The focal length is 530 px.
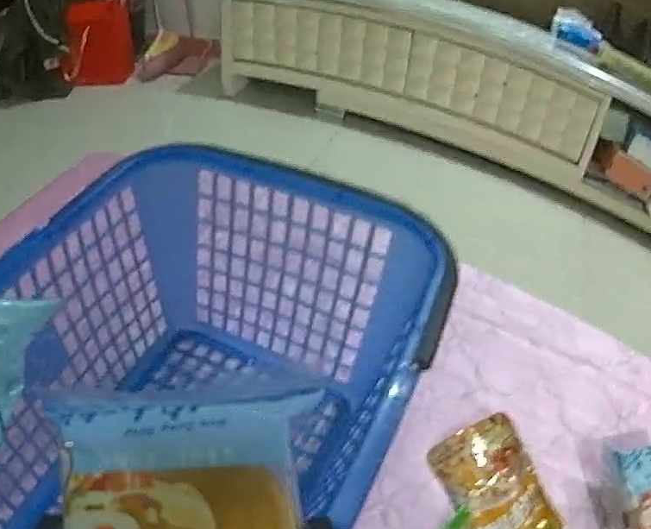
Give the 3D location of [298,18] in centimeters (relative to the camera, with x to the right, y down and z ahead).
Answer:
(-3.3, -70.2, 139.6)

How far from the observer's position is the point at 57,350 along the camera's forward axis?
25.4 cm

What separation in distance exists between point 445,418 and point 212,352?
5.81 inches

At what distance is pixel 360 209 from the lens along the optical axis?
25.3 centimetres

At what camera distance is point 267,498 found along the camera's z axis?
0.104 meters

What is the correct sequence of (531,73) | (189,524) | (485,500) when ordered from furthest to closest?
(531,73), (485,500), (189,524)

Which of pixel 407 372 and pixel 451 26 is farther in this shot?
pixel 451 26

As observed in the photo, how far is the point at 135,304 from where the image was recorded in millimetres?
305

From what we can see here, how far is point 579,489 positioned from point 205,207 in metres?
0.275

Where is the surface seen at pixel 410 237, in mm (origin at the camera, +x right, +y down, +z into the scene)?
(40, -13, 248)

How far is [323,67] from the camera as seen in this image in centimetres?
147.3

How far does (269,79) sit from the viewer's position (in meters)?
1.550

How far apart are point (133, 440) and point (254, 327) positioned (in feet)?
0.701

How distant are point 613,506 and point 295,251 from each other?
0.767 ft

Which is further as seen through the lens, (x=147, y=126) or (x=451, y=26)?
(x=147, y=126)

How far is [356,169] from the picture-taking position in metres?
1.346

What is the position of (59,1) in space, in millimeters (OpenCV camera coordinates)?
(-787, -937, 1461)

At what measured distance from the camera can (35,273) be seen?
9.10 inches

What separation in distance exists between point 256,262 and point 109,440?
0.198 metres

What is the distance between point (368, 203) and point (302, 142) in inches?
47.57

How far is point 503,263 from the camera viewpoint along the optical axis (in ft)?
3.769

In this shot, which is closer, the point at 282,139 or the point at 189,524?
the point at 189,524

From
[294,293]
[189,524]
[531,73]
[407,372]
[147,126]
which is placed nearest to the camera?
[189,524]
